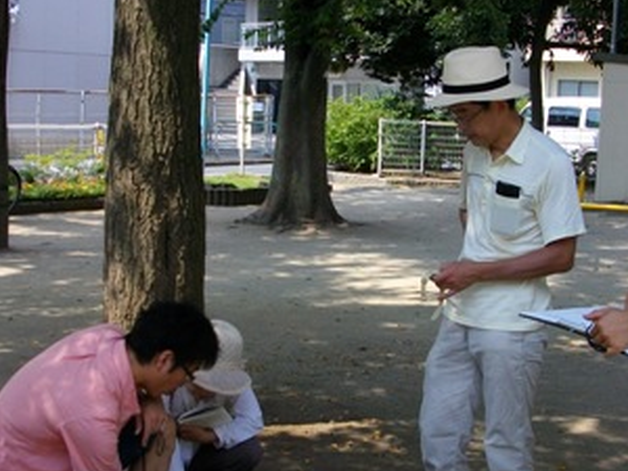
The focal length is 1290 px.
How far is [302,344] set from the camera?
8674 mm

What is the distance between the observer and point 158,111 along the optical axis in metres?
5.34

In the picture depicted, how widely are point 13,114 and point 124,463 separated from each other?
30.2 meters

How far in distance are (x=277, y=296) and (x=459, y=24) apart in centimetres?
1495

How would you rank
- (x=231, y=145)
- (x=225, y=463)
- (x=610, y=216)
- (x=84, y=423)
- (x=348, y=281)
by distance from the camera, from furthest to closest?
(x=231, y=145) > (x=610, y=216) > (x=348, y=281) > (x=225, y=463) > (x=84, y=423)

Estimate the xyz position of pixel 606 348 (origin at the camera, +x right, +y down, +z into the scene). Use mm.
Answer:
(762, 295, 3324)

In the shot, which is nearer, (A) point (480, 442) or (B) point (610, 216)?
(A) point (480, 442)

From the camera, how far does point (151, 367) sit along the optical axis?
393cm

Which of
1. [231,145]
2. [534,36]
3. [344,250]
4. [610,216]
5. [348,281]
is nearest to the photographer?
[348,281]

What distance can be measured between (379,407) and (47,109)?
94.7 feet

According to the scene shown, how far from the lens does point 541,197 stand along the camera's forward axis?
4.29 meters

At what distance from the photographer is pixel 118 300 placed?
17.7ft

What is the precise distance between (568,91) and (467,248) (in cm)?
4666

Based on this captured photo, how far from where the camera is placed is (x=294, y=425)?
643 centimetres

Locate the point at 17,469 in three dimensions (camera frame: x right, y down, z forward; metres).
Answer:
(-0.90, 0.72, 4.03)

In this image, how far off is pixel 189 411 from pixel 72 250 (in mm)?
9451

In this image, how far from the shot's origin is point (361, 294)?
1121 cm

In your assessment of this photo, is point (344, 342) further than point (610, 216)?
No

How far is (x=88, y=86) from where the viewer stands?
1648 inches

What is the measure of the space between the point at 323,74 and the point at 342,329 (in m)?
7.87

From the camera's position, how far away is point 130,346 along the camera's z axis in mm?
3954

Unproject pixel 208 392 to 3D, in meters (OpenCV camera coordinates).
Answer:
(-0.37, 0.56, 4.63)

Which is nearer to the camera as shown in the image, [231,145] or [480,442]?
[480,442]
